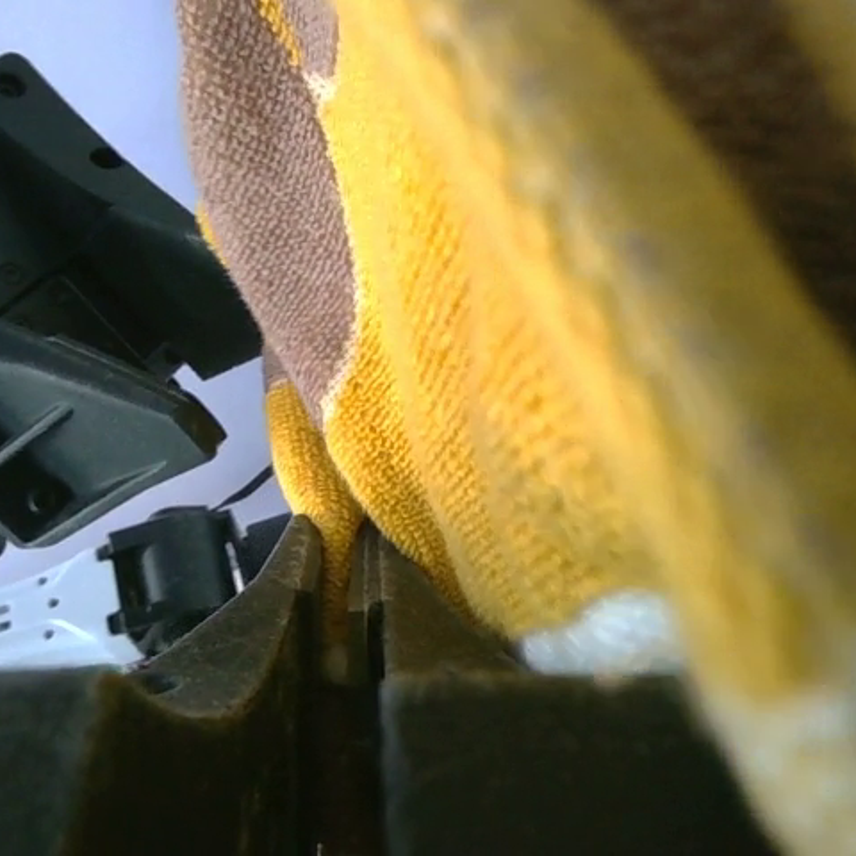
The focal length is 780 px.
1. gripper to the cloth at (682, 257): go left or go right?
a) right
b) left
a) right
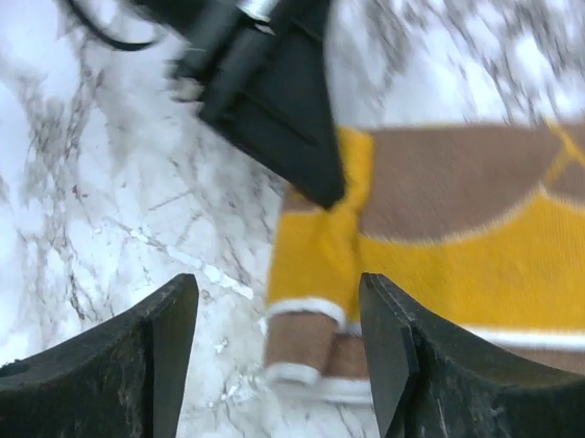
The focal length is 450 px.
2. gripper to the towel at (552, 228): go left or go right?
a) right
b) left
a) right
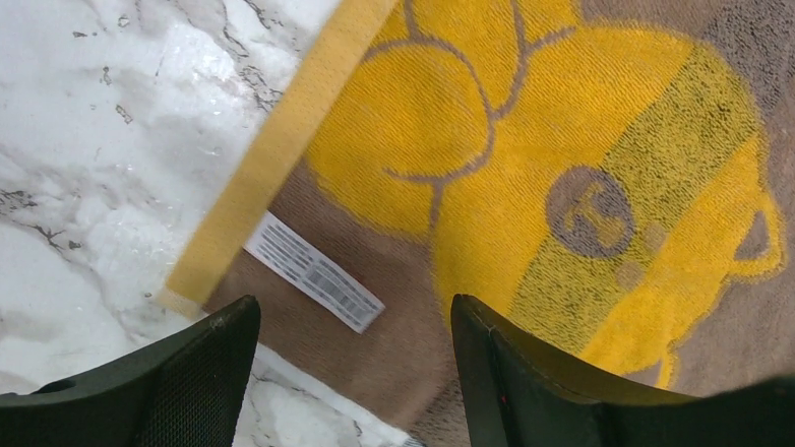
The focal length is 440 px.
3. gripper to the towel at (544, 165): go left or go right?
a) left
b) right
b) right
